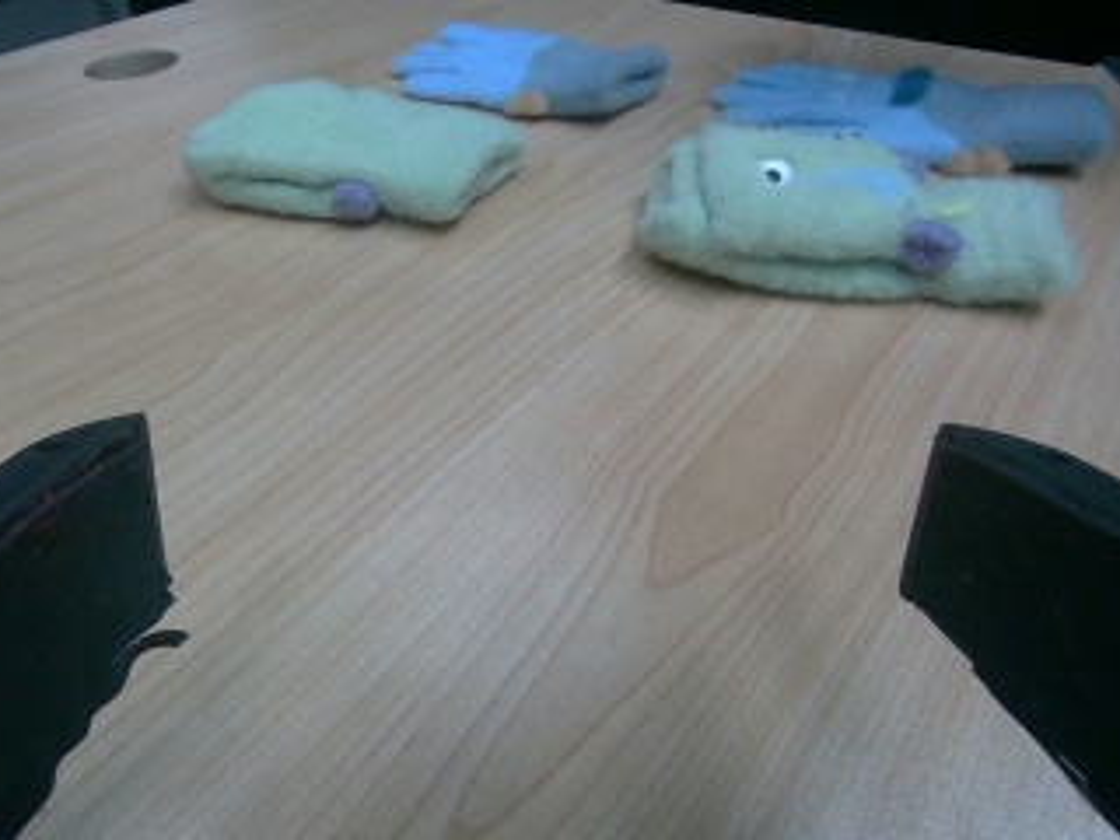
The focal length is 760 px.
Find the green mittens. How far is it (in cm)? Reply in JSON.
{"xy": [351, 148], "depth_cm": 26.2}
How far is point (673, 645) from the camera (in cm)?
13.8
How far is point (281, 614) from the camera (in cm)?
14.7
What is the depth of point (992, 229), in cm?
20.8
